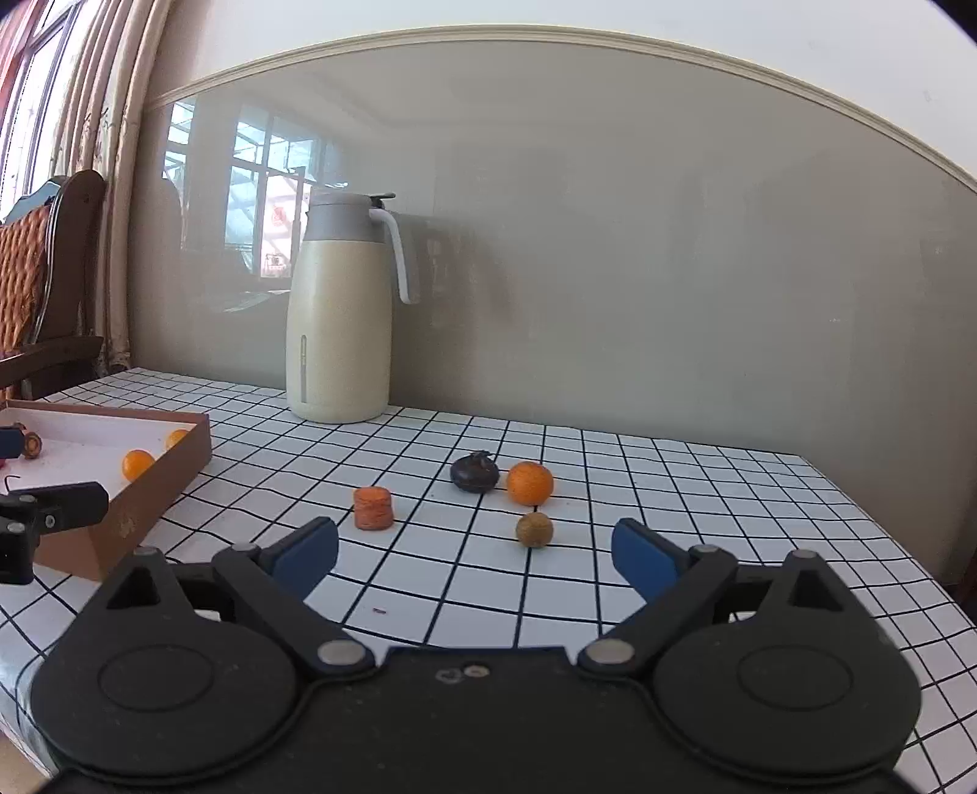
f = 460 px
- how far away is the dark fruit near (473, 473) from the camera in this shot
Report lengths in meters.
- Estimated at 0.393 meters.
- The dark fruit near (473, 473): how wide? Report lengths in meters.
- Probably around 0.040 meters.
